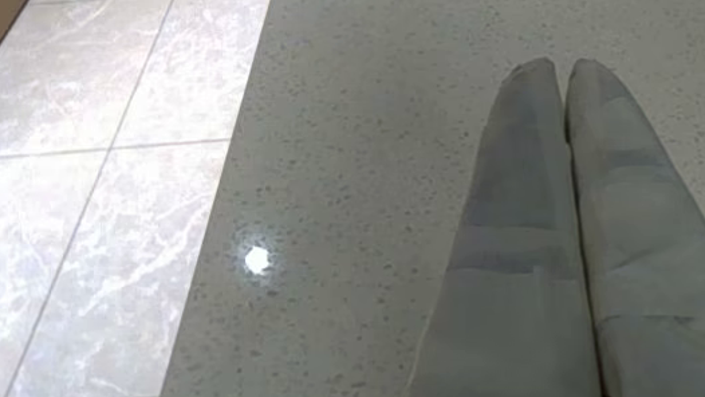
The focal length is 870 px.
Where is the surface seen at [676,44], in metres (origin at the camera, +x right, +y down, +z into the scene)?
(0.191, -0.090, 0.490)

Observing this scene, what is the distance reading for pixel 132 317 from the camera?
5.180 ft

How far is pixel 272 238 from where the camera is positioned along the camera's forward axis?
43.5cm

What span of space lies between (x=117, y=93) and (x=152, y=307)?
0.687 meters

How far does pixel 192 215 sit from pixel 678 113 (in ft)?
4.508

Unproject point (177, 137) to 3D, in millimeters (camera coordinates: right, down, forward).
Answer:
(-363, -133, 1931)

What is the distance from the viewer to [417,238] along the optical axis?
41.7 centimetres

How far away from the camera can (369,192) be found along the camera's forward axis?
446mm

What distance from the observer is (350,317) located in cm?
39.3

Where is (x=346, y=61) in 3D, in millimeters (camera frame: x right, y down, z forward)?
(-2, -83, 531)

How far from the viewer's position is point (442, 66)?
1.675ft

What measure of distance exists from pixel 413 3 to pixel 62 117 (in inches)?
63.92

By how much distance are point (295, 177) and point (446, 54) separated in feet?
0.415

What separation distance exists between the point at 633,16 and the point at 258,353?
30.5cm

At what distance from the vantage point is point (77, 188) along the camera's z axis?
6.081ft

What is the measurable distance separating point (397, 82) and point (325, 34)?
75 millimetres

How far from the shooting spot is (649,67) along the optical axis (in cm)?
48.0

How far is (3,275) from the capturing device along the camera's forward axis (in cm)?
170.9
